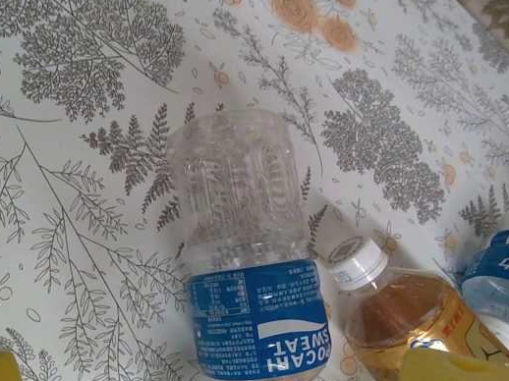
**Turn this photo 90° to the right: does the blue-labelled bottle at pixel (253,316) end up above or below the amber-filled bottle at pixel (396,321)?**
above

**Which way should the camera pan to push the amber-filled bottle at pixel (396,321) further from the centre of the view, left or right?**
left

